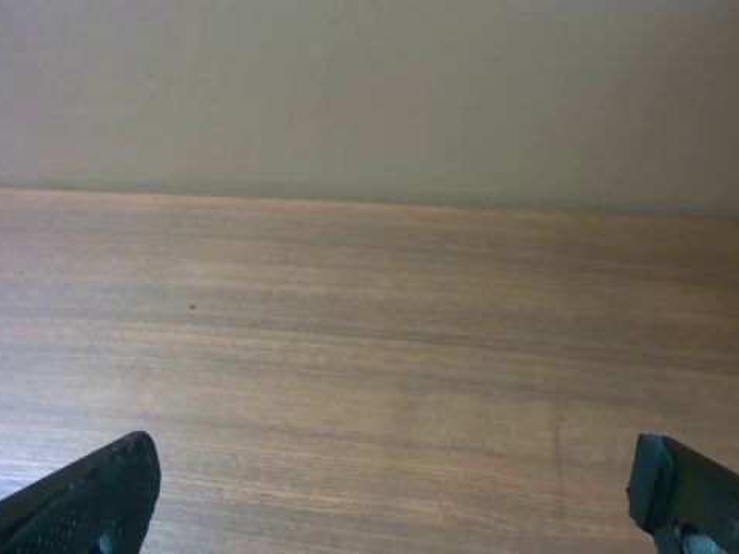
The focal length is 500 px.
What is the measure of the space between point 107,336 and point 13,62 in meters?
0.371

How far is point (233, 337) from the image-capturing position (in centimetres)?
43.5

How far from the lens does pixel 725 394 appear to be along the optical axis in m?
0.358

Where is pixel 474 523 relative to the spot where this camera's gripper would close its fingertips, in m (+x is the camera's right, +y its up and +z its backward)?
(0.057, -0.114, -0.201)

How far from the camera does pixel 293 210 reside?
604 millimetres

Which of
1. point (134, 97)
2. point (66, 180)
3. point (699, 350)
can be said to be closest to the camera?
point (699, 350)

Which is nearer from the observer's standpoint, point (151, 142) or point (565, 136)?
point (565, 136)

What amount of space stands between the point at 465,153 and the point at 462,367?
0.284 meters

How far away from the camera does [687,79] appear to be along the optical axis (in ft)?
1.616

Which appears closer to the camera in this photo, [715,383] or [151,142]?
[715,383]

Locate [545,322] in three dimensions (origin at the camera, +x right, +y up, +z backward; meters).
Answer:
(0.156, -0.040, -0.432)

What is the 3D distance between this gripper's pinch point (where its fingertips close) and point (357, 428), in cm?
27.0

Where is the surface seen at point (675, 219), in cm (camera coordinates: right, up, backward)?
(35.7, 6.7, -55.6)

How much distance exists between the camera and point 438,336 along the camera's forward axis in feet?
1.393

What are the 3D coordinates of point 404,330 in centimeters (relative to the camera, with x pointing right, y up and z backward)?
(3.1, -4.6, -43.2)

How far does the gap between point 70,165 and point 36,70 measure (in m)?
0.117

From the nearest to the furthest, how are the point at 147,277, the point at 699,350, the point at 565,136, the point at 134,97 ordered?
the point at 699,350 → the point at 147,277 → the point at 565,136 → the point at 134,97

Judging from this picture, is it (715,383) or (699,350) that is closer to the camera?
(715,383)

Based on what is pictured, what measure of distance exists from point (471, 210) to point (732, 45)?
0.307m

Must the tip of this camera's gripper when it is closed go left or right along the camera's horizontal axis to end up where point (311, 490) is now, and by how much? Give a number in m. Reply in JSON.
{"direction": "left", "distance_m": 0.042}

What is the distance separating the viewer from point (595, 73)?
0.503m

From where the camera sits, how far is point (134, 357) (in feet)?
1.381

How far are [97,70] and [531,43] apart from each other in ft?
1.569

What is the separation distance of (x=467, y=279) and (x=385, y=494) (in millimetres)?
234

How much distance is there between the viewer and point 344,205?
610mm

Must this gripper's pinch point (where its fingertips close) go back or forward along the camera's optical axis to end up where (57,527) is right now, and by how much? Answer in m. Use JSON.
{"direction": "back", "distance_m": 0.024}

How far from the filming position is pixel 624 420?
34.6cm
